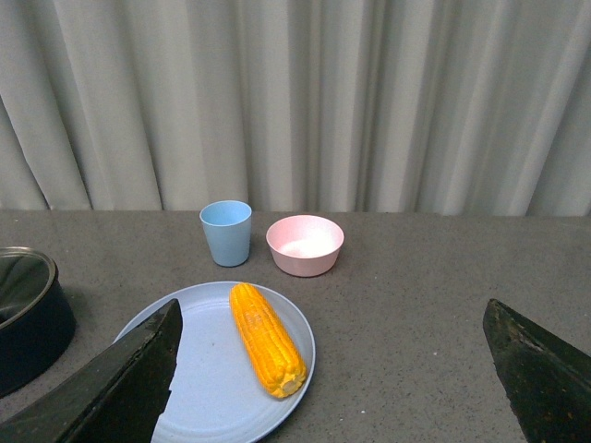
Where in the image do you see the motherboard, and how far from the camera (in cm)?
The camera can't see the motherboard from here.
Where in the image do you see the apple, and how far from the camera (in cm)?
I can't spot any apple.
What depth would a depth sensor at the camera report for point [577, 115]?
I'd estimate 63.7 cm.
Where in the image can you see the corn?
[266, 337]
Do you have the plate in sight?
yes
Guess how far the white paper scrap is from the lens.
No white paper scrap in view, so I can't say.
